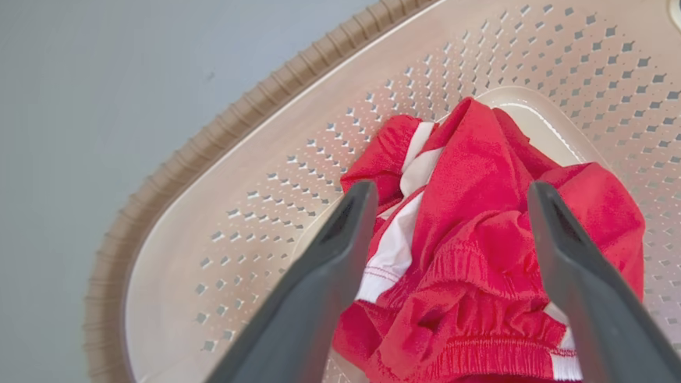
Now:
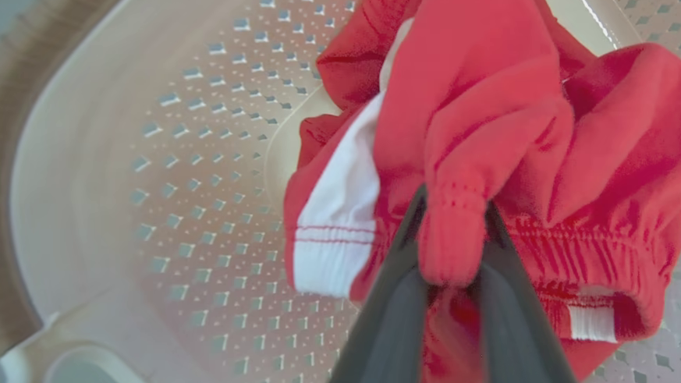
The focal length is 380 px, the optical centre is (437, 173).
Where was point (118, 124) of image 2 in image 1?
[199, 234]
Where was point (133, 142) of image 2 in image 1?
[205, 247]
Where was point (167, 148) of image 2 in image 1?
[225, 251]
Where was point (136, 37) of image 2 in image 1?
[224, 174]
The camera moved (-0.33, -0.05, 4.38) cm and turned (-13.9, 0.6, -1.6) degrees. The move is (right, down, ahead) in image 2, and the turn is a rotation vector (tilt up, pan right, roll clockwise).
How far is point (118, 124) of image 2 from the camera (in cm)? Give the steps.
Match in image 1: (199, 234)
Lens distortion: too large to triangulate
Depth ≈ 11.5 cm
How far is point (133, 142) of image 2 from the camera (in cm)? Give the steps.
Match in image 1: (205, 247)
Lens distortion: too large to triangulate
Depth ≈ 12.4 cm
